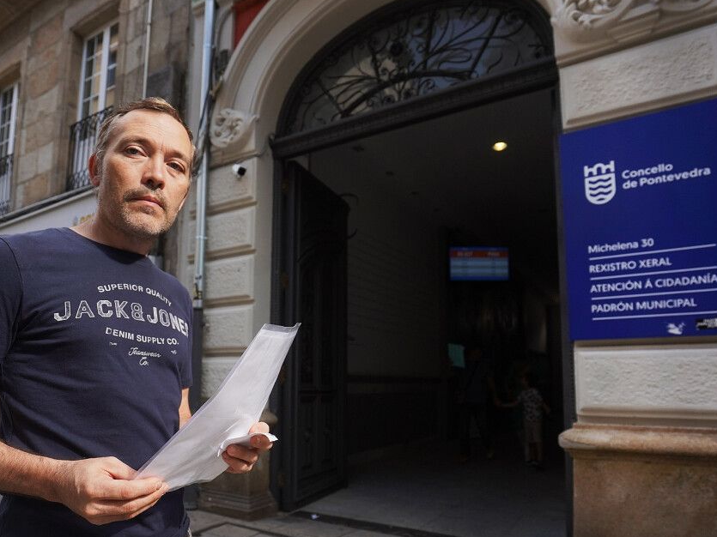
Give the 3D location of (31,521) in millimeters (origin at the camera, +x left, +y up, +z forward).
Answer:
(721, -557, 1383)

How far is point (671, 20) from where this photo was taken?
161 inches

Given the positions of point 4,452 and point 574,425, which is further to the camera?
point 574,425

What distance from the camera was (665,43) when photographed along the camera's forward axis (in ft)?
13.6

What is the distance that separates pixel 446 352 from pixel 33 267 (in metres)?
11.7

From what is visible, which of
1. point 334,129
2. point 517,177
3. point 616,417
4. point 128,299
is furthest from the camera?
point 517,177

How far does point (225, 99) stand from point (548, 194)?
689cm

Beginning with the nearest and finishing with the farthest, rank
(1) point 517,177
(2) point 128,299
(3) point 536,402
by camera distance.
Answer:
(2) point 128,299 < (3) point 536,402 < (1) point 517,177

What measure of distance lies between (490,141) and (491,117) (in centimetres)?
91

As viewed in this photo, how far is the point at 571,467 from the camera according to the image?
13.8 ft

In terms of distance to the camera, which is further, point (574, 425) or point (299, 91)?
point (299, 91)

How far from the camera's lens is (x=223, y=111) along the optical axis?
6.67 meters

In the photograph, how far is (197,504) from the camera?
6104mm

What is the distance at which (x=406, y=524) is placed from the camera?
5.62 metres

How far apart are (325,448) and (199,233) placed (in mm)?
2690

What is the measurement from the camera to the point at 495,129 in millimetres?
8514

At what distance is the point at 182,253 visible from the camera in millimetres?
6810

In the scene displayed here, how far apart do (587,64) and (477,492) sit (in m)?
4.70

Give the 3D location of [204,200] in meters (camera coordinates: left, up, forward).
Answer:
(1.63, 0.72, 6.64)

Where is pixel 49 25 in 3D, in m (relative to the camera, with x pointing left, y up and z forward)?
(4.95, 3.90, 10.00)

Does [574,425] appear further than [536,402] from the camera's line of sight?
No

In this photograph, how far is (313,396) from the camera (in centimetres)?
670

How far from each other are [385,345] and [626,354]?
6.73 metres
